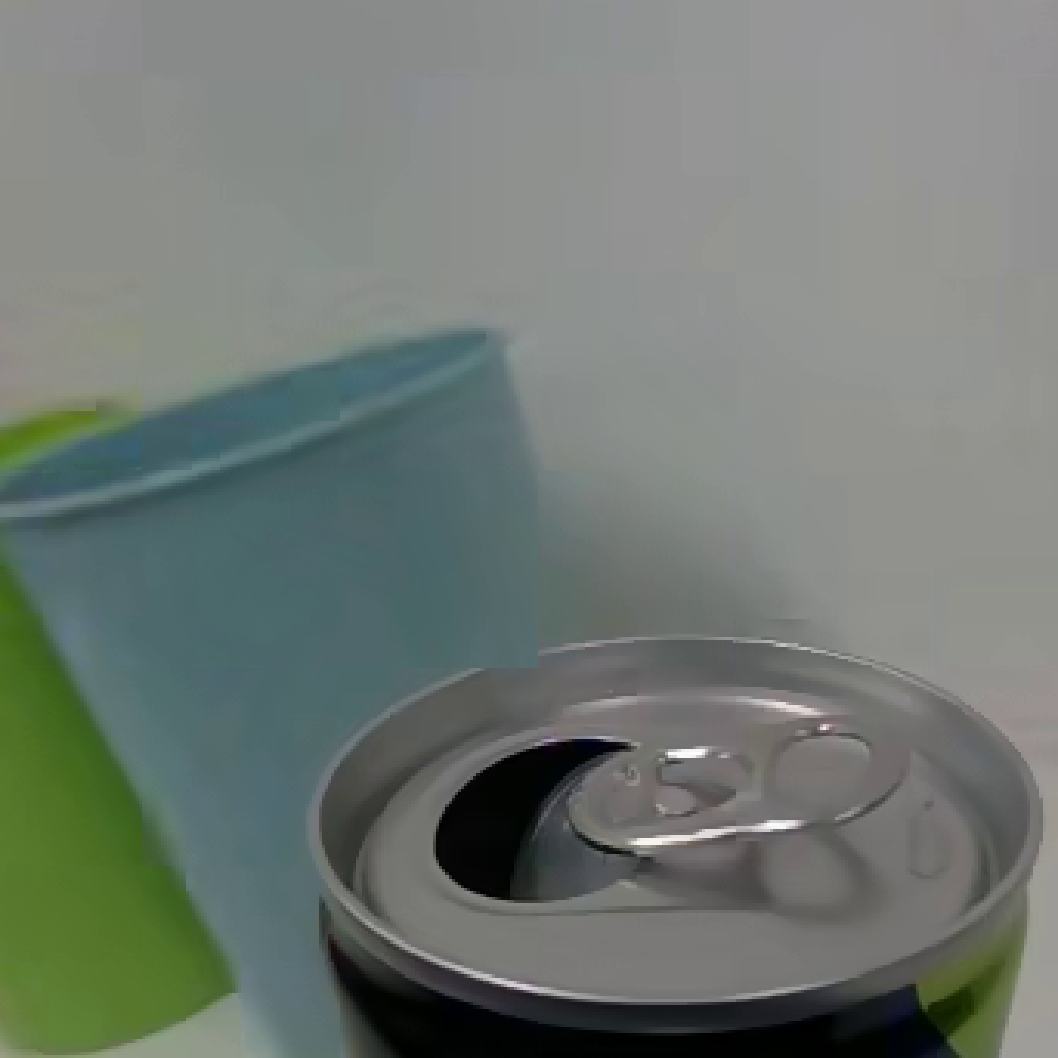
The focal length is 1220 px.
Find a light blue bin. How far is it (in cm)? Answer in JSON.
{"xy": [224, 601], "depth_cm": 31.6}
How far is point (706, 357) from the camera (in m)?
0.469
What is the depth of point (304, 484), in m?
0.309
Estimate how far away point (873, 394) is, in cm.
45.3
